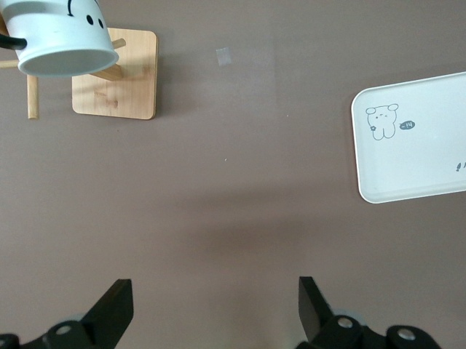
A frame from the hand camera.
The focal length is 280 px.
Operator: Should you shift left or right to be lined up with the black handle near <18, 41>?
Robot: left
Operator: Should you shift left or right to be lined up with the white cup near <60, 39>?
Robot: left
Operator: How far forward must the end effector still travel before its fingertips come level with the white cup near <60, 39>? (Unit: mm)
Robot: 109 mm
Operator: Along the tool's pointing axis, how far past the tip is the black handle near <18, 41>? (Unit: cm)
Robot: 10.2 cm
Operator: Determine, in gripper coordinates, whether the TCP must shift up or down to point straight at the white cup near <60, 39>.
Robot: up
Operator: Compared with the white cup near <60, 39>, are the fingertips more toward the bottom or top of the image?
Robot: bottom
